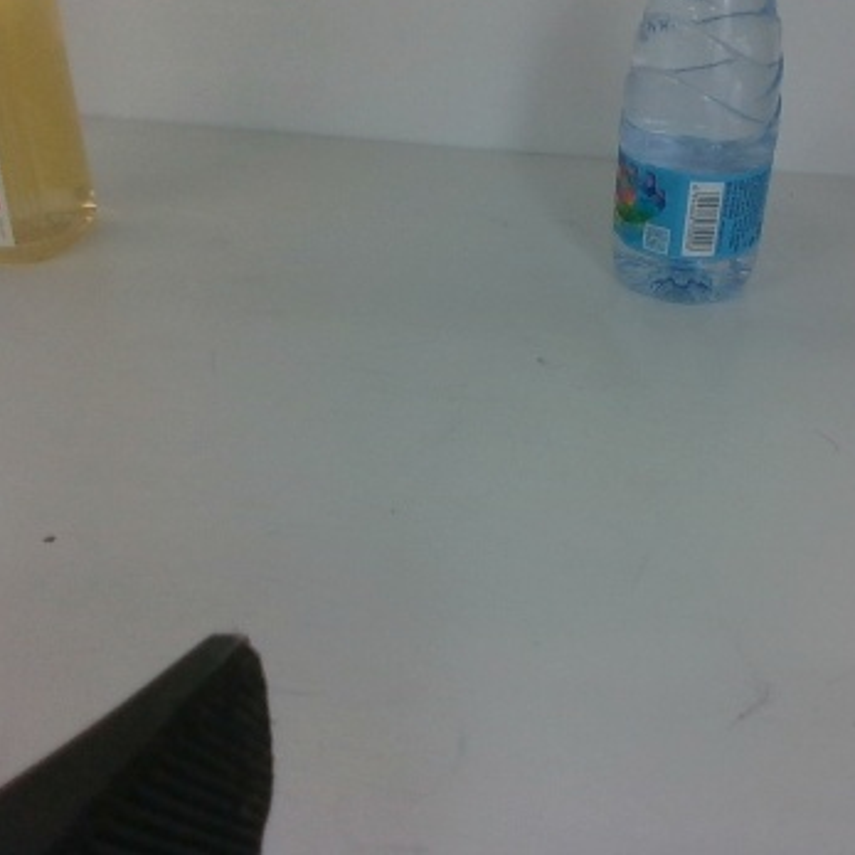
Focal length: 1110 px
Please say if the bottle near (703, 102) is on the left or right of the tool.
right

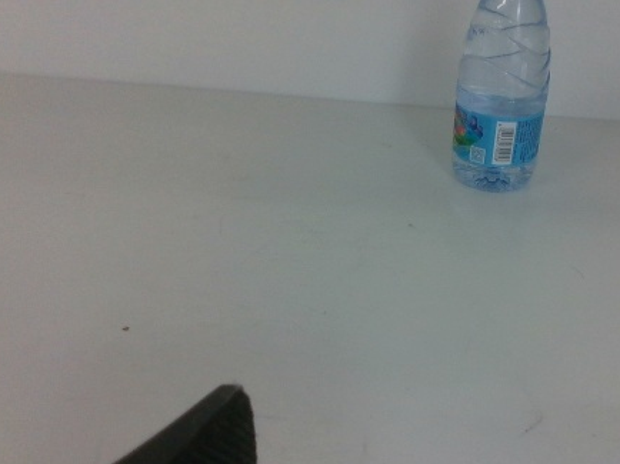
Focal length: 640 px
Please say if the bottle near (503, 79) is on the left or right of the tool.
right

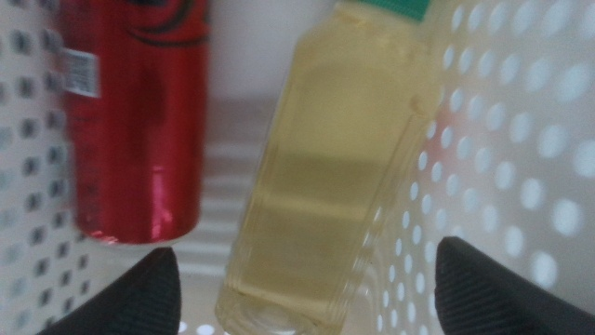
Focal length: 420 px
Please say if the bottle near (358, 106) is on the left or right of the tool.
right

